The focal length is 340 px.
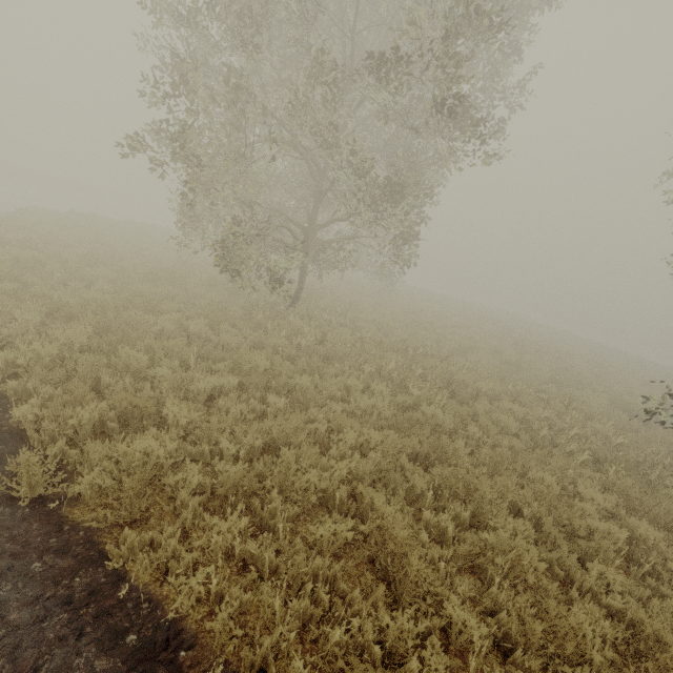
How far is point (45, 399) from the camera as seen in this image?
5094mm

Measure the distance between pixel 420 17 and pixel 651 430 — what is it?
43.8 ft

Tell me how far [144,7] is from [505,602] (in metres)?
14.2

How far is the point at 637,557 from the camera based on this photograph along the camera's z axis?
211 inches

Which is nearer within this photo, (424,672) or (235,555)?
(424,672)

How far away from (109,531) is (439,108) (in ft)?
30.4

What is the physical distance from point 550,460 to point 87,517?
25.8 feet

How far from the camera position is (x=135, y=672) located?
2.70 meters

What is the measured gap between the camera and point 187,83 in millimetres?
8555

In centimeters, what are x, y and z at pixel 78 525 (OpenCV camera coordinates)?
(-281, 205, 366)

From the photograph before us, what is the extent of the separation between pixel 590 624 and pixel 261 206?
50.1ft

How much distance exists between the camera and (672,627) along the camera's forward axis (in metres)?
3.91

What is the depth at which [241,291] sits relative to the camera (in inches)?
556

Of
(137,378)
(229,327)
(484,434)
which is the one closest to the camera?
(137,378)

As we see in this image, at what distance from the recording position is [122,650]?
2803mm

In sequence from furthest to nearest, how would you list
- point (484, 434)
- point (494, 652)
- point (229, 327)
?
point (229, 327) > point (484, 434) > point (494, 652)

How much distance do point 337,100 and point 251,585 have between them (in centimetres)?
1080

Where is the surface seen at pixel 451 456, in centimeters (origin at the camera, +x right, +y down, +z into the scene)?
(218, 228, 638)

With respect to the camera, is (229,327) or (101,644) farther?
(229,327)

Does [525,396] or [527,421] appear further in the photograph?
[525,396]

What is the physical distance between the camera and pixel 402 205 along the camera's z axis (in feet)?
34.0

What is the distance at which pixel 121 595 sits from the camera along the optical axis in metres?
3.12
